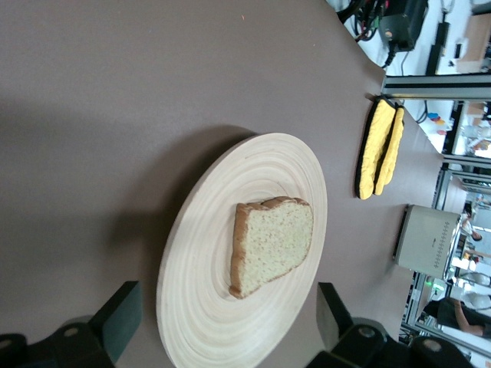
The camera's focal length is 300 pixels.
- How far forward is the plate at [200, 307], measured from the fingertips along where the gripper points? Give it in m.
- 0.150m.
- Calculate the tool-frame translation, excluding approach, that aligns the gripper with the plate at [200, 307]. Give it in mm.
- The gripper should go 41mm left and 82mm down.
